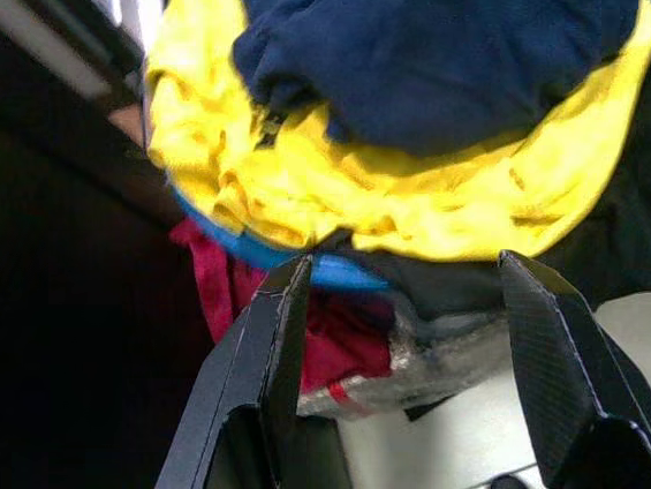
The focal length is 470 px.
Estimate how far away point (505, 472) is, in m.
0.62
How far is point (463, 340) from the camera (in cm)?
46.5
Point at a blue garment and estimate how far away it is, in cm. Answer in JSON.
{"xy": [439, 44], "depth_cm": 17.4}
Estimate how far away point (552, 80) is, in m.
0.18
